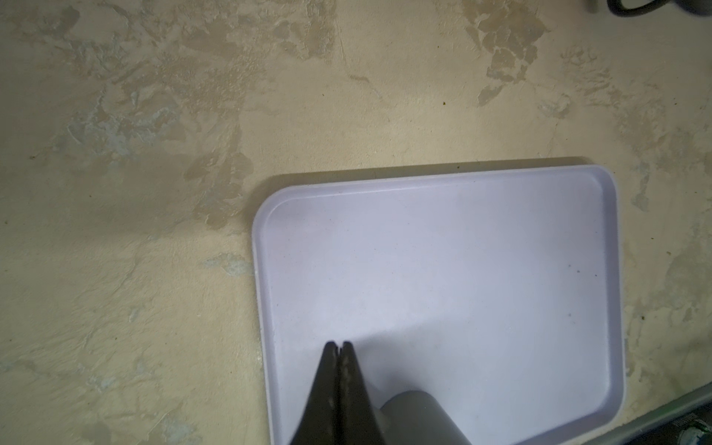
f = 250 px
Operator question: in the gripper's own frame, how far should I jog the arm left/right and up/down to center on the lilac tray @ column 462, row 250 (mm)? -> Right by 112 mm, down by 46 mm
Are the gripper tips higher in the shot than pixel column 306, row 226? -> No
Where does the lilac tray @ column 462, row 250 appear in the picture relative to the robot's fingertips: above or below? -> Above
